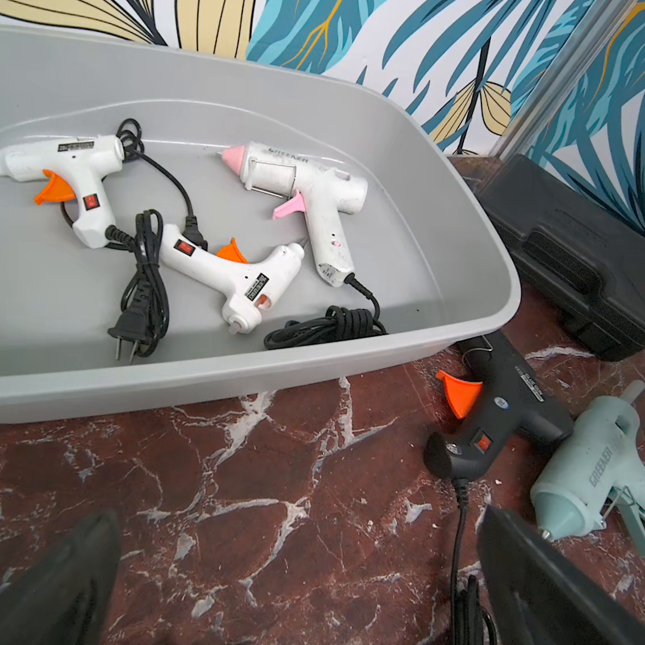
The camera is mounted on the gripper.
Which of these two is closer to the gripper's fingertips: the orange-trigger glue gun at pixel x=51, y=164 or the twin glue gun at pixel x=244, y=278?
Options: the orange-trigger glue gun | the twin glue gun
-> the twin glue gun
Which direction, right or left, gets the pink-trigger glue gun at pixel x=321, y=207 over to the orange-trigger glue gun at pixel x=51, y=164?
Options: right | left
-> left
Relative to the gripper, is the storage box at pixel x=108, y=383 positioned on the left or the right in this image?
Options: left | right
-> left
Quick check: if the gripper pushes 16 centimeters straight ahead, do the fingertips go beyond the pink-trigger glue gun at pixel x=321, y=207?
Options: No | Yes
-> No
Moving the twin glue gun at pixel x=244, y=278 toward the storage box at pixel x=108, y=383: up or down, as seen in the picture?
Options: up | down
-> down
